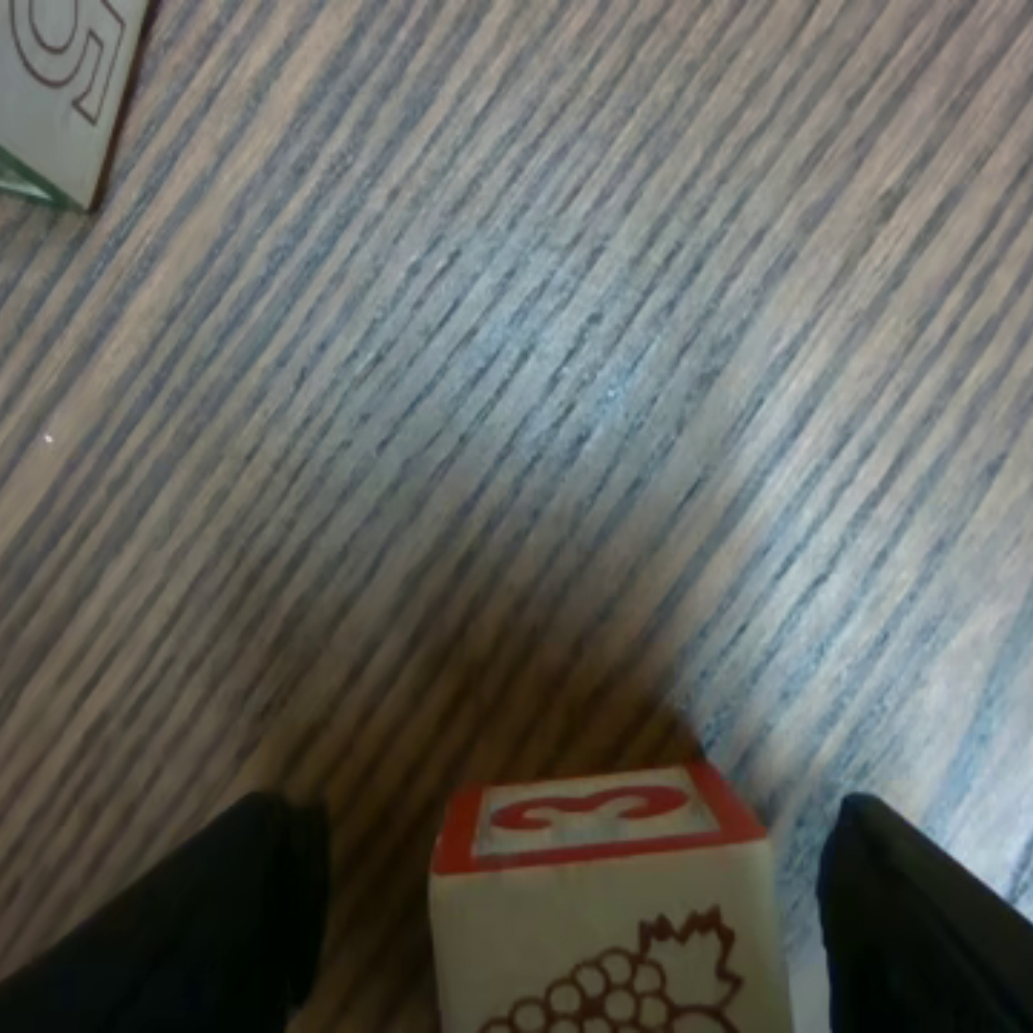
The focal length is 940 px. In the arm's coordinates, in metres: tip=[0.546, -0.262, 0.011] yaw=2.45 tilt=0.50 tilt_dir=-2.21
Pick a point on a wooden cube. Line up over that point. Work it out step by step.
Wooden cube: pixel (604, 913)
Where the gripper would land: (529, 848)
Offset right in the image ≈ 0.006 m
Offset up in the image ≈ 0.000 m
Image right, in the arm's axes = (cos(yaw), sin(yaw)) = (cos(2.45), sin(2.45)) = (-0.770, 0.638)
Image up, in the arm's axes = (-sin(yaw), cos(yaw)) = (-0.638, -0.770)
Move = offset right × image right + offset up × image up = 0.006 × (-0.770, 0.638) + 0.000 × (-0.638, -0.770) = (-0.005, 0.004) m
Goal = tip + move = (0.546, -0.262) + (-0.005, 0.004) = (0.541, -0.258) m
Length of the move = √((-0.005)² + 0.004²) = 0.006 m
Lined up to begin with (within 0.02 m)? 0.006 < 0.02, so yes
